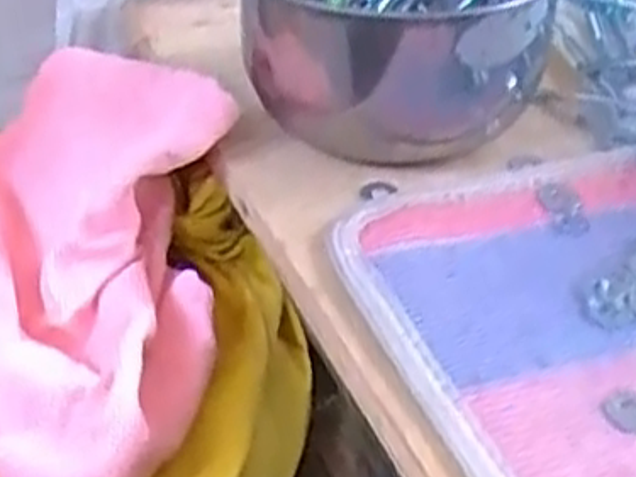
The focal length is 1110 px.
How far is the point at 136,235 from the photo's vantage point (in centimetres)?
56.9

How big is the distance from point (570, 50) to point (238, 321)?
10.75 inches

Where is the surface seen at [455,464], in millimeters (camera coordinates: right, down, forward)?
(49, 80, 404)

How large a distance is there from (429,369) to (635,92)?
29.5 centimetres

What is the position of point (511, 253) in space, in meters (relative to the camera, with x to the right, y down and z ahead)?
(0.087, 0.007, 0.507)

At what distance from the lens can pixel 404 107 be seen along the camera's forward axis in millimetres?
578

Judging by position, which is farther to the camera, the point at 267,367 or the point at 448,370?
the point at 267,367

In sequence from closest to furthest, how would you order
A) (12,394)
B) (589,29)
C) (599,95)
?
(12,394) < (599,95) < (589,29)

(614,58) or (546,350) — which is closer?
(546,350)

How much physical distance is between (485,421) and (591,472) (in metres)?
0.040

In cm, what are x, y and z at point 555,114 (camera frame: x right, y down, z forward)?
(13.5, -7.1, 64.3)

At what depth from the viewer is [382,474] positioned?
23.74 inches

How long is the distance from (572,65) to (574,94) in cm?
3.1

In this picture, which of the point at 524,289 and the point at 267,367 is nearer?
the point at 524,289

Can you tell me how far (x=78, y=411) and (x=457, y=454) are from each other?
0.169 metres

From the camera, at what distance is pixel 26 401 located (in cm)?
47.2

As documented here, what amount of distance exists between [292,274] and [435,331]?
73mm

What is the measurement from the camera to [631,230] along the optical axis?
20.62 inches

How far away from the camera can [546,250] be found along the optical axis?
1.683 feet

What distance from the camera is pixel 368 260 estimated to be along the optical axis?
1.633 feet

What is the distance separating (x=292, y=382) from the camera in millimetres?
578

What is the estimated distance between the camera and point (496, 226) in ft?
1.717

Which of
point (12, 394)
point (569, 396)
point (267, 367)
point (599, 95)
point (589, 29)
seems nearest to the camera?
point (569, 396)
